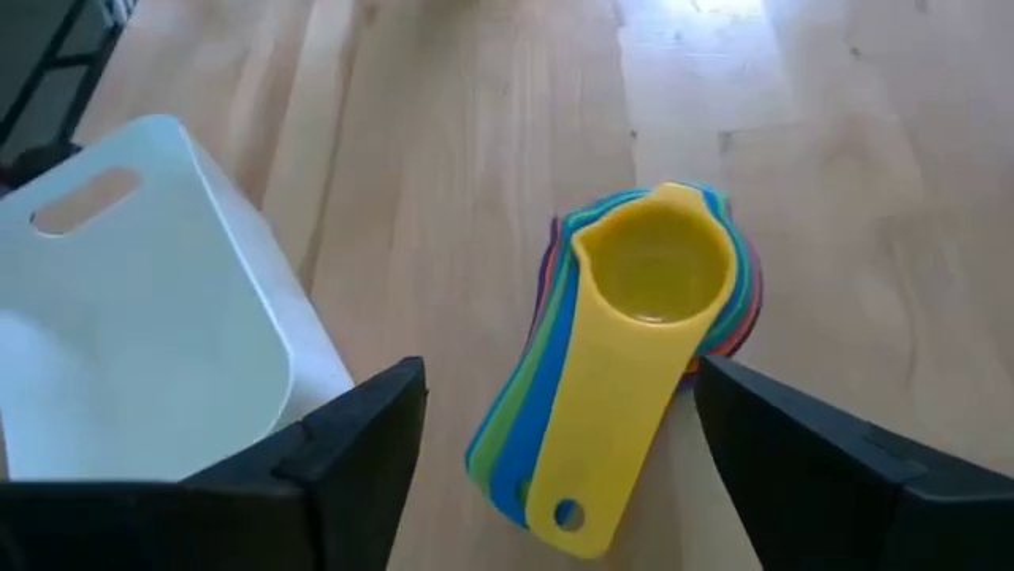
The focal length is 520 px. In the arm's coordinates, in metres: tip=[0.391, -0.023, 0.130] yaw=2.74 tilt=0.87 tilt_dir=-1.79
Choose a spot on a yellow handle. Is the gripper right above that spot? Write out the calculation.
Yellow handle: at (656, 254)
Spot straight below the gripper: (583, 439)
Offset right in the picture ≈ 0.031 m
Offset up in the picture ≈ 0.068 m
Picture right, in the arm's axes = (cos(yaw), sin(yaw)) = (cos(2.74), sin(2.74)) = (-0.920, 0.391)
Picture up, in the arm's axes = (-sin(yaw), cos(yaw)) = (-0.391, -0.920)
Move = offset right * picture right + offset up * picture up = 0.031 * (-0.920, 0.391) + 0.068 * (-0.391, -0.920) = (-0.055, -0.050) m
New position = tip + move = (0.391, -0.023) + (-0.055, -0.050) = (0.336, -0.073) m
Length of the move = sqrt((-0.055)^2 + (-0.050)^2) = 0.074 m
Lined up (within 0.02 m)? 0.074 >= 0.02, so no
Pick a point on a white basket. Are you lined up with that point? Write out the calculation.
White basket: at (170, 357)
Spot straight below the gripper: (583, 439)
Offset right in the picture ≈ -0.227 m
Offset up in the picture ≈ 0.062 m
Picture right, in the arm's axes = (cos(yaw), sin(yaw)) = (cos(2.74), sin(2.74)) = (-0.920, 0.391)
Picture up, in the arm's axes = (-sin(yaw), cos(yaw)) = (-0.391, -0.920)
Move = offset right * picture right + offset up * picture up = -0.227 * (-0.920, 0.391) + 0.062 * (-0.391, -0.920) = (0.185, -0.146) m
New position = tip + move = (0.391, -0.023) + (0.185, -0.146) = (0.576, -0.169) m
Length of the move = sqrt(0.185^2 + (-0.146)^2) = 0.236 m
Lined up (within 0.02 m)? 0.236 >= 0.02, so no
